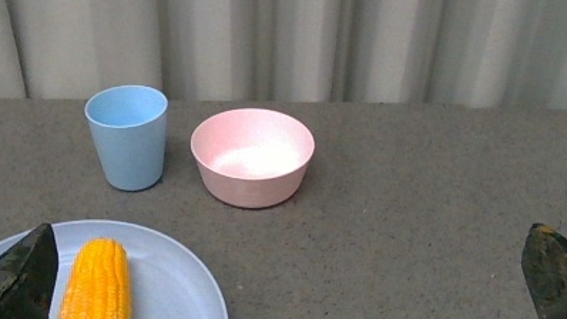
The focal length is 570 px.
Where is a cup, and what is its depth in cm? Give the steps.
Pixel: (121, 107)
Edge pixels: (126, 86), (126, 190)
Size in the image = 190 - 86 = 104 px
True size: about 10.4 cm
Depth = focal length * true size / size in the image = 570 * 10.4 / 104 = 57.0 cm
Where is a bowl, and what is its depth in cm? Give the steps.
Pixel: (251, 153)
Edge pixels: (195, 158), (309, 158)
Size in the image = 309 - 195 = 114 px
True size: about 11.1 cm
Depth = focal length * true size / size in the image = 570 * 11.1 / 114 = 55.5 cm
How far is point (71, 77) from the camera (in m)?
0.706
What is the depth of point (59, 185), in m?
0.564
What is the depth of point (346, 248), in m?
0.487
